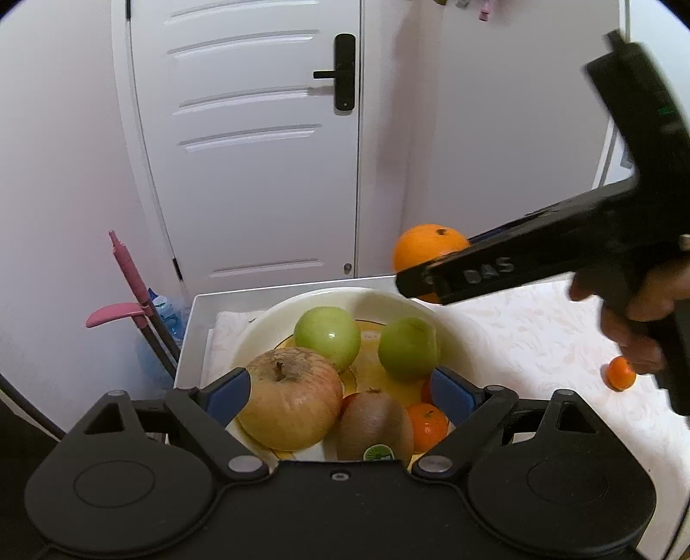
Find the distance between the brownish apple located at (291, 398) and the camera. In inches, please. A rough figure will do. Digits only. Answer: 7
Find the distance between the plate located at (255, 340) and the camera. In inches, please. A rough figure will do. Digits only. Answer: 10
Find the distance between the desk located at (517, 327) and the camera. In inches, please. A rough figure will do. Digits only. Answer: 12
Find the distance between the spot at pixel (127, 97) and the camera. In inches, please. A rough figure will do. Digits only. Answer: 28
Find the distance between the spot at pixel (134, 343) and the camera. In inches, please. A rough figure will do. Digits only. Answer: 34
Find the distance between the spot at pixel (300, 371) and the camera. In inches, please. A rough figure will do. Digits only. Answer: 8
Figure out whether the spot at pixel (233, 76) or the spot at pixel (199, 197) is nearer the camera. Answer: spot at pixel (233, 76)
